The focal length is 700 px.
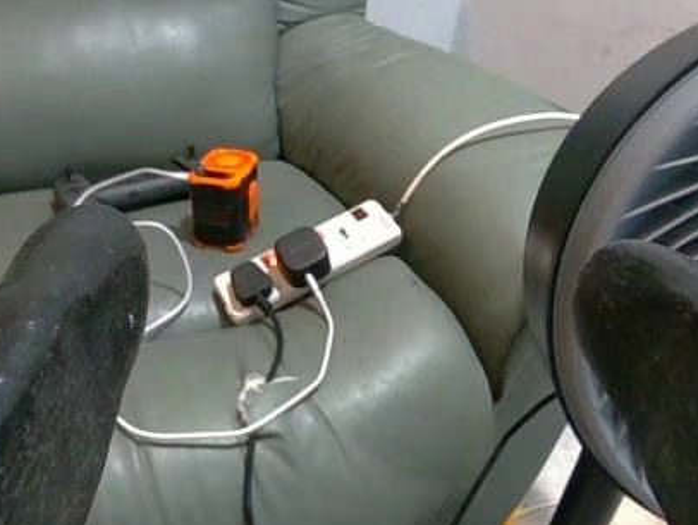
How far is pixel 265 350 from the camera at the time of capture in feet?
2.017

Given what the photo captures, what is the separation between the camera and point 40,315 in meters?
0.068

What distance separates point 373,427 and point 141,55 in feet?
1.826

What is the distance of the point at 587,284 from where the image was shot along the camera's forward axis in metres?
0.105

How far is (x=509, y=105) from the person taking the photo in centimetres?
77.0

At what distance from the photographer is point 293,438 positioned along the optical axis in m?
0.550

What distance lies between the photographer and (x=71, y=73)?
0.827 meters

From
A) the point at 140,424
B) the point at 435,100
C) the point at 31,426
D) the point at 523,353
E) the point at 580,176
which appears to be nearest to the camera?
the point at 31,426

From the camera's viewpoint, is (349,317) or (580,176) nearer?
(580,176)

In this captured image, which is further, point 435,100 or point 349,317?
point 435,100

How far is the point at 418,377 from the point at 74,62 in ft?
1.867

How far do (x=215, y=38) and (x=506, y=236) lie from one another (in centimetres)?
49.1

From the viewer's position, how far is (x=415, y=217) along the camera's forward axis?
0.715 meters

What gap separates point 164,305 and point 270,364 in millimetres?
136

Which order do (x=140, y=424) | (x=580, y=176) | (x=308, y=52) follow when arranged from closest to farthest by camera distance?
(x=580, y=176) → (x=140, y=424) → (x=308, y=52)

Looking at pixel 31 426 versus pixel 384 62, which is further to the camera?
pixel 384 62

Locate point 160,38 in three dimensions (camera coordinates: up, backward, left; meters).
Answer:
(0.284, -0.863, 0.239)

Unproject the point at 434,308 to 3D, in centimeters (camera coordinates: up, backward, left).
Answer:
(-4.3, -65.4, -7.9)

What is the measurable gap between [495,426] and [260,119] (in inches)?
20.33

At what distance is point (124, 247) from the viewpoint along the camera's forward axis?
0.091 metres

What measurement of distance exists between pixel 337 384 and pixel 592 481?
0.672 ft

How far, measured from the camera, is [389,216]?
28.81 inches

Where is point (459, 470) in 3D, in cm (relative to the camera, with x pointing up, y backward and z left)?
(-17.7, -61.0, -9.4)
